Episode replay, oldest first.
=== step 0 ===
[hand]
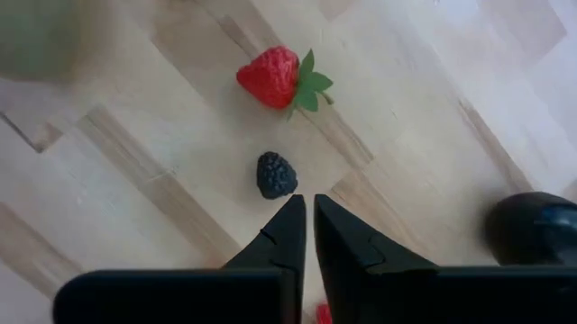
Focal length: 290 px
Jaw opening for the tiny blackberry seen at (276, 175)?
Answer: approx. 2.1 centimetres
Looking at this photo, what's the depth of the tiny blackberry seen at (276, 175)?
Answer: approx. 16.3 centimetres
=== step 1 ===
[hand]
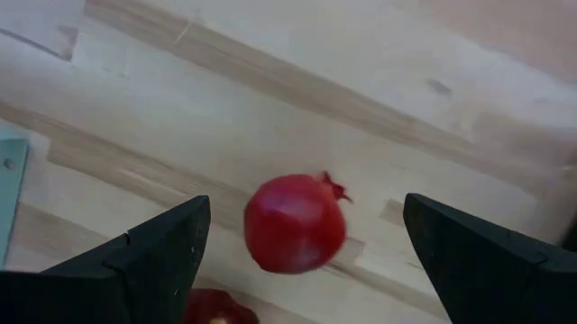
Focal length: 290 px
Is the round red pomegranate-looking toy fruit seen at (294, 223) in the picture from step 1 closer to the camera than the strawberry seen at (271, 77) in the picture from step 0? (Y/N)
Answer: Y
